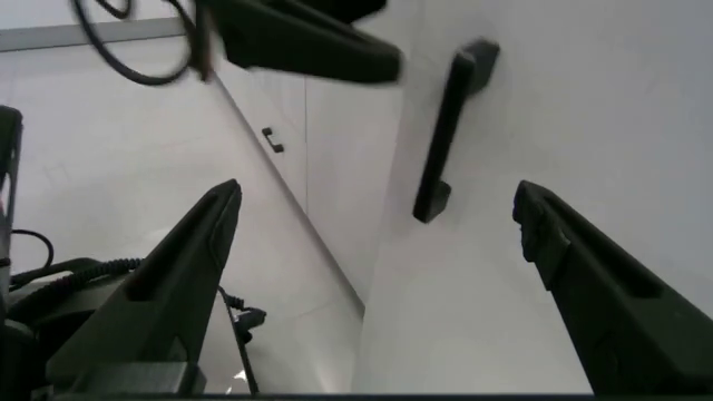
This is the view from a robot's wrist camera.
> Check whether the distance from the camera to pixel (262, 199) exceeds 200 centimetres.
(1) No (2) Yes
1
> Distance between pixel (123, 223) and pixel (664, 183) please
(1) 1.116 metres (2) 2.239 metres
1
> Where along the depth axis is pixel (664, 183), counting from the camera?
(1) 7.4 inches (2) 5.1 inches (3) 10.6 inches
1
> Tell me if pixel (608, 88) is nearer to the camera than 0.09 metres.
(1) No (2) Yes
1
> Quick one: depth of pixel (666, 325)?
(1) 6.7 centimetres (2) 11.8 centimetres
1
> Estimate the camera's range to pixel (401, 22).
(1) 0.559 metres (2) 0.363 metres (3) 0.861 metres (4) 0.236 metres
2
